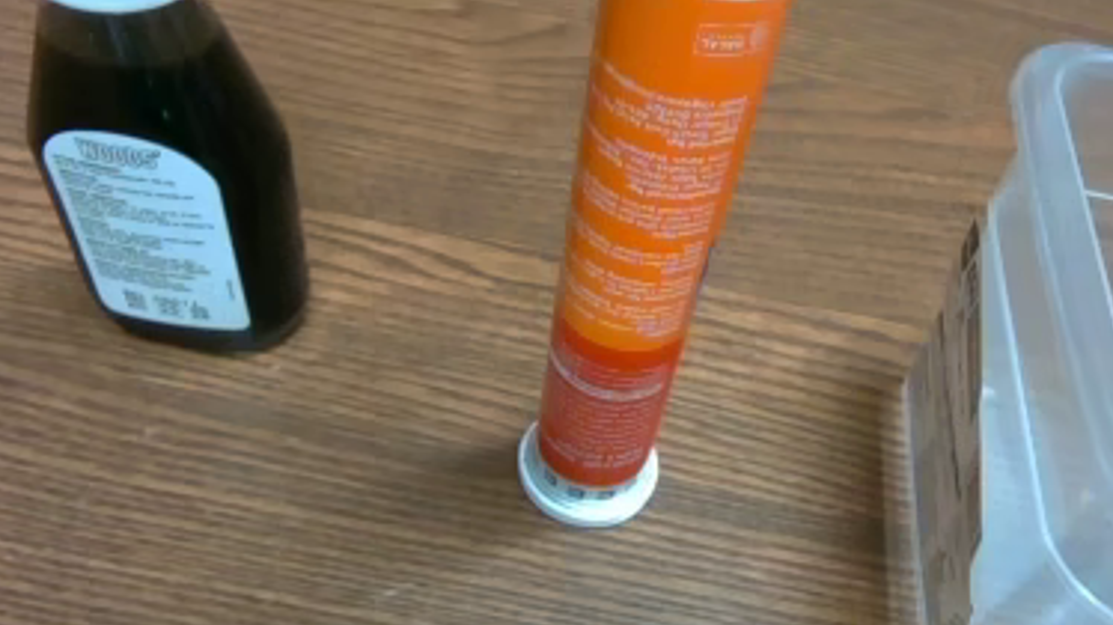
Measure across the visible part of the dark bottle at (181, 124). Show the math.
Real size ≈ 4.8 cm
Edges: (30, 146), (274, 111)
Size in pixels = sqrt((274 - 30)^2 + (146 - 111)^2) = 246 px
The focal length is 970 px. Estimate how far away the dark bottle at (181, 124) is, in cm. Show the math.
Depth = focal length * real size / size in pixels = 970 * 4.8 / 246 = 18.9 cm
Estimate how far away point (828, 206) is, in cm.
32.3
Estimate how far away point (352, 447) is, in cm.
23.6
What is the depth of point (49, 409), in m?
0.226
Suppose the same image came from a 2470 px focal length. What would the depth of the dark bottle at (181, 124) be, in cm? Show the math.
Depth = focal length * real size / size in pixels = 2470 * 4.8 / 246 = 48.2 cm
